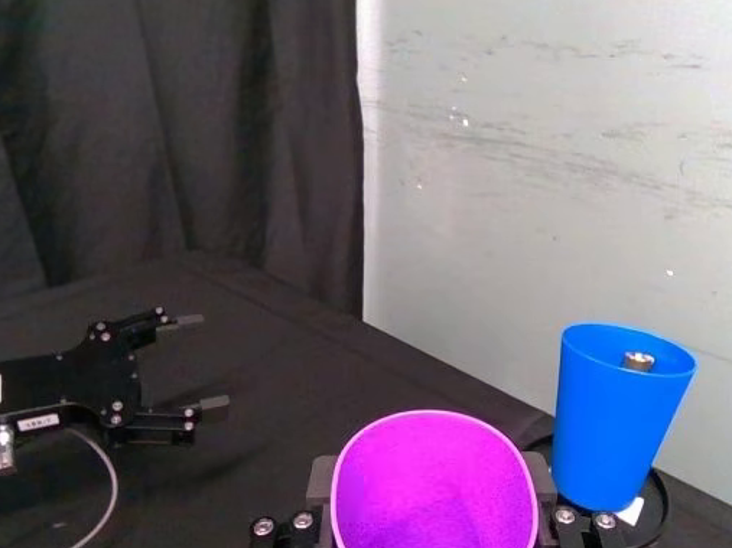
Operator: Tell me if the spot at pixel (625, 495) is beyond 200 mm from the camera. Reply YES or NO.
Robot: YES
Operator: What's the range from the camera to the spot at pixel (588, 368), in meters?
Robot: about 0.256 m
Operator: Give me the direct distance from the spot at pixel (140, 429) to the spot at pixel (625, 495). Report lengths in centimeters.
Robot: about 27.8 cm
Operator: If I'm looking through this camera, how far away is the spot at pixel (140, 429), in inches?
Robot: about 13.8 in
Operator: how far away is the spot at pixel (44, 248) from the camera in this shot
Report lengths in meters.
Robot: about 0.745 m
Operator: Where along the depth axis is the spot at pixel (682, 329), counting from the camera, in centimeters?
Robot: about 67.8 cm
